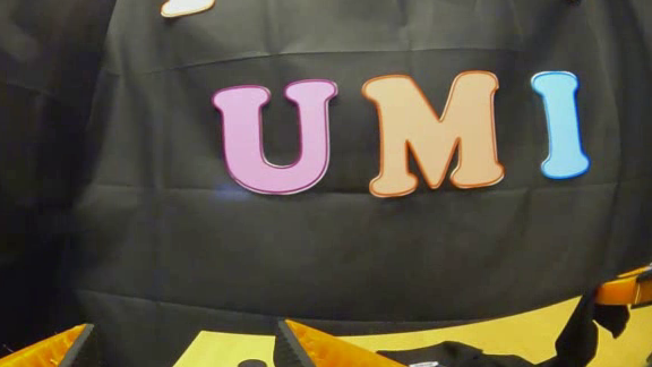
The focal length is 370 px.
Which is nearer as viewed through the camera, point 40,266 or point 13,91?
point 13,91

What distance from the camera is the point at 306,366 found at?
0.113 m

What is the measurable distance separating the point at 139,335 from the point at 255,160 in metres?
0.629

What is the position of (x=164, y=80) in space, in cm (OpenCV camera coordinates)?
(-42.2, -31.8, 85.8)

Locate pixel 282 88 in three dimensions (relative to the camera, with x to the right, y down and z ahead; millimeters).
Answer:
(-95, -252, 823)

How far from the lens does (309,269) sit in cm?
82.0

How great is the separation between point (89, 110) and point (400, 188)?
32.12 inches

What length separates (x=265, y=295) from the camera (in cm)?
82.4

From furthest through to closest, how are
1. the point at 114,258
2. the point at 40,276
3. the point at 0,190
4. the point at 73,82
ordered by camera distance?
the point at 114,258 → the point at 73,82 → the point at 40,276 → the point at 0,190

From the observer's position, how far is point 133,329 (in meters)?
0.804

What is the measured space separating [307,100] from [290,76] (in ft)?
0.264

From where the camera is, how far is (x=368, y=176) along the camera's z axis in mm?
806

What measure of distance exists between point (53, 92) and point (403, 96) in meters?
0.783

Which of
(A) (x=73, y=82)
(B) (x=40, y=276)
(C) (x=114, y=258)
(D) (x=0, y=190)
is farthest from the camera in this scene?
(C) (x=114, y=258)

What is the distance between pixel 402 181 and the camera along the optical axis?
803 millimetres

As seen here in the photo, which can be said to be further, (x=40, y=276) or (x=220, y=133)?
(x=220, y=133)

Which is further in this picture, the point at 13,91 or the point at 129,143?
the point at 129,143

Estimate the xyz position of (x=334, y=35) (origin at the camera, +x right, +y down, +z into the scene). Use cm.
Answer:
(4.4, -39.6, 81.0)

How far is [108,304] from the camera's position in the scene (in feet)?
2.611

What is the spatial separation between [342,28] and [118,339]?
110.6 cm

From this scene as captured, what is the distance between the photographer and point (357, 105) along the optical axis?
806 mm

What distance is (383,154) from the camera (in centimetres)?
80.3

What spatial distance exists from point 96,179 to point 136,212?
14.9 cm
